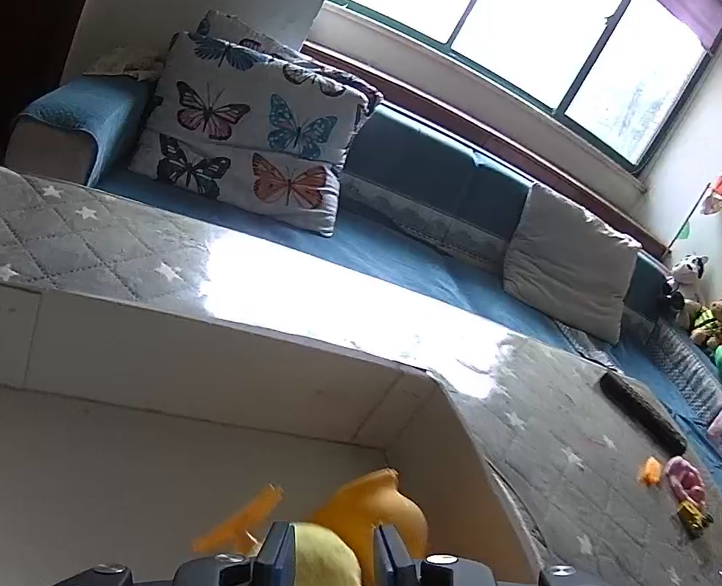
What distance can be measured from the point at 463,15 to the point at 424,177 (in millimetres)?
1143

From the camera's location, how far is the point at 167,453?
0.898 ft

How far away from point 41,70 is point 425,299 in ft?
5.983

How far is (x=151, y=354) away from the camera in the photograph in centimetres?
27.3

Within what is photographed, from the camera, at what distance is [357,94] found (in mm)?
1587

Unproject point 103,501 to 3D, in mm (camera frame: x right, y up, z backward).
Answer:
(-125, -97, -229)

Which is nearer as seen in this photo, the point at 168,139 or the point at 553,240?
the point at 168,139

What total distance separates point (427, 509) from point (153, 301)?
249 mm

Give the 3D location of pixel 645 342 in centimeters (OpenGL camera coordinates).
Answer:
(131.5, -17.6, -228.3)

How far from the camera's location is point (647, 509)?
478 millimetres

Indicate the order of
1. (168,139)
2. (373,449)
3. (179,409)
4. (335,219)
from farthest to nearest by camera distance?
(335,219) → (168,139) → (373,449) → (179,409)

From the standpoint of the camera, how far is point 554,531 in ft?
1.243

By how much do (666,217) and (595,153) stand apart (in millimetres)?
511

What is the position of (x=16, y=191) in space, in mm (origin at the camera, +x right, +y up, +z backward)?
(-319, 112, -440)

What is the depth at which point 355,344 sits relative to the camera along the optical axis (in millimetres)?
474

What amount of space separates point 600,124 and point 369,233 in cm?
183.2

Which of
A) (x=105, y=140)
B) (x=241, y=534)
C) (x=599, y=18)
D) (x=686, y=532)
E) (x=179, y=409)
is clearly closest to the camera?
(x=241, y=534)

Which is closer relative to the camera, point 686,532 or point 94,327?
point 94,327

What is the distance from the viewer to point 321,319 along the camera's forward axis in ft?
1.583

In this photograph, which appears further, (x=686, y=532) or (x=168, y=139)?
(x=168, y=139)

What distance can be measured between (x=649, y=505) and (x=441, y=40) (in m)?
2.500

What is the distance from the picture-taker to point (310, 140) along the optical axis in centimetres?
156.4

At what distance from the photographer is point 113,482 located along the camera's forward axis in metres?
0.241
